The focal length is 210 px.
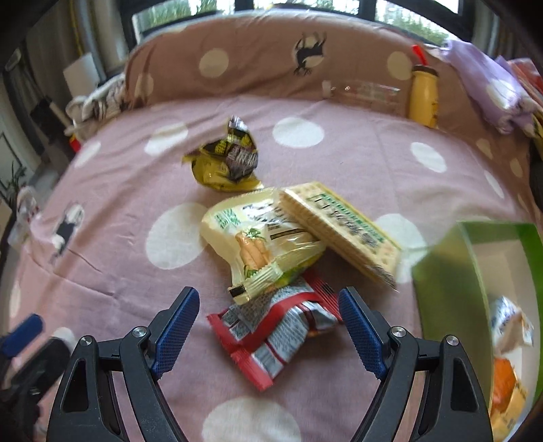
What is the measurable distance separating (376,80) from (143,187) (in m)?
0.458

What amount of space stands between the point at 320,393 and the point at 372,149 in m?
0.272

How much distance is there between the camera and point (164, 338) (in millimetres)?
69

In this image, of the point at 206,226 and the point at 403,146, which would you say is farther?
the point at 403,146

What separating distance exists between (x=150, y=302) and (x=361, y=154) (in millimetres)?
276

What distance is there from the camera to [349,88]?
0.317 m

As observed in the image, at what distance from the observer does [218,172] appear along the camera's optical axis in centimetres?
17.8

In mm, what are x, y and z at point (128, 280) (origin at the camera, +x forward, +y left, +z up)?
(156, 129, -43)

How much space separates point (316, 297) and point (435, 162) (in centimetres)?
28.1

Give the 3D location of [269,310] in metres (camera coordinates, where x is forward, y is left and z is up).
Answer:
(0.124, 0.000, -0.048)

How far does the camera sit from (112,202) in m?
0.199

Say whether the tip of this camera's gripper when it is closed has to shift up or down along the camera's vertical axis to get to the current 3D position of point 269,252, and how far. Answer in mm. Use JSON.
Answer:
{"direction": "up", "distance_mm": 24}

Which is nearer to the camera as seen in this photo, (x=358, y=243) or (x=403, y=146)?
(x=358, y=243)

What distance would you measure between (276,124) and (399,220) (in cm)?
20.1

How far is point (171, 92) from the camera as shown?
37.0 centimetres

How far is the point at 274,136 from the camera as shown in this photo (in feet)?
0.818

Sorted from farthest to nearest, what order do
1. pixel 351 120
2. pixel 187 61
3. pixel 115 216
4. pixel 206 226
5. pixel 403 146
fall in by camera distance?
1. pixel 187 61
2. pixel 351 120
3. pixel 403 146
4. pixel 115 216
5. pixel 206 226

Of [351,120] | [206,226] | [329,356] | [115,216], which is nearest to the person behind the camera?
[329,356]

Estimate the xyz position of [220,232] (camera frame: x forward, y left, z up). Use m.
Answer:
(0.150, 0.036, 0.000)

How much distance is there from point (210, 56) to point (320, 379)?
0.540 meters

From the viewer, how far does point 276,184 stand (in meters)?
0.207

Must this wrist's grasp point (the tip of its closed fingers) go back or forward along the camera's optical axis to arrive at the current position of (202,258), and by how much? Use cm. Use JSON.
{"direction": "forward", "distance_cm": 3.8}

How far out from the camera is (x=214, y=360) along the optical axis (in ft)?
0.407

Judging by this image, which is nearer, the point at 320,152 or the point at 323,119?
the point at 320,152

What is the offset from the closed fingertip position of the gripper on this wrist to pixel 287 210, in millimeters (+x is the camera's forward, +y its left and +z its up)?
(22, -12, 53)

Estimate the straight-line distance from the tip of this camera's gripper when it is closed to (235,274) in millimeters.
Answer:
26

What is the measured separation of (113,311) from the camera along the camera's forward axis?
14.0cm
